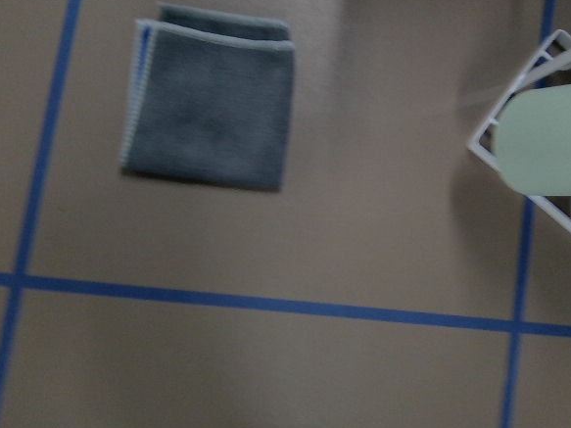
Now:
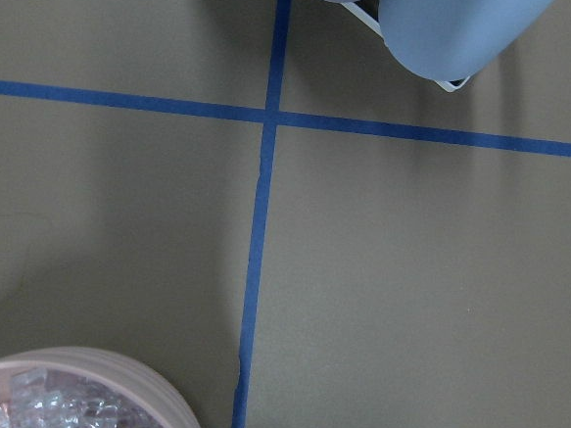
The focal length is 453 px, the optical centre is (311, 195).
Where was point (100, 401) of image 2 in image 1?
out of view
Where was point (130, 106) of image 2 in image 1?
[400, 318]
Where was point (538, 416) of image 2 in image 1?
out of view
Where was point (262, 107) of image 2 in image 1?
[509, 317]
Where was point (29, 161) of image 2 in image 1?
[309, 369]
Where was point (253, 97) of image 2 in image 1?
[501, 309]
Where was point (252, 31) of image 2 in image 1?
[500, 254]
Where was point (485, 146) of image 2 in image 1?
out of view
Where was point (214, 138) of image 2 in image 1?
[469, 345]
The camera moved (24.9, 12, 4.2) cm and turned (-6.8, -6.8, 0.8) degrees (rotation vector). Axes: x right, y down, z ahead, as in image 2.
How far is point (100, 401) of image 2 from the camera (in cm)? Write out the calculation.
Same point in image 1: out of view, so can't triangulate
Depth ≈ 30.3 cm
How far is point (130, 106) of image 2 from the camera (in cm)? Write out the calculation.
Same point in image 1: (400, 318)
Lens distortion: small
Without the rotation = (400, 318) rotated by (6.8, 6.8, -0.8) degrees = (456, 263)
Disparity in x = 456 - 130 = 326 px
Pixels from centre = 456 - 311 = 145 px
Depth = (focal length × move right - pixels from centre × move ahead) / disparity = (453 × 24.9 - 145 × 4.2) / 326 = (11279.7 - 609) / 326 = 10670.7 / 326 = 32.7 cm
